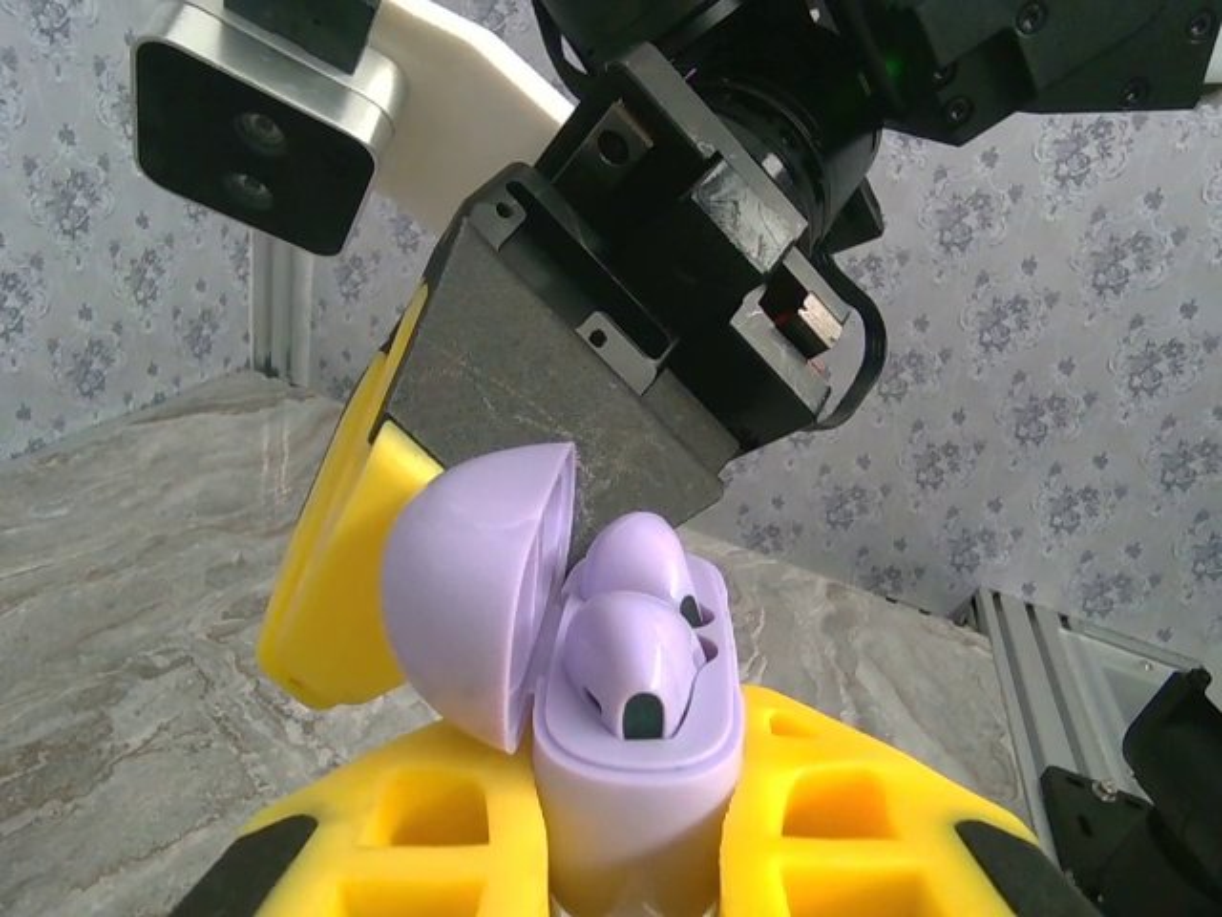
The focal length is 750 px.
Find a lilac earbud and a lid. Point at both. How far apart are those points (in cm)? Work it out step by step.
Lilac earbud: at (634, 654), depth ≈ 6.6 cm
Lid: at (478, 549), depth ≈ 6.7 cm
Offset in the image plane ≈ 1.7 cm
Depth offset = 6.7 − 6.6 = 0.1 cm
Total distance = √(offset in the image plane² + depth offset²) = √(1.7² + 0.1²) = 1.7 cm
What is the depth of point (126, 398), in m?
0.638
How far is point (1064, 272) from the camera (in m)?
0.560
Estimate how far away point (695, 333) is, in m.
0.132
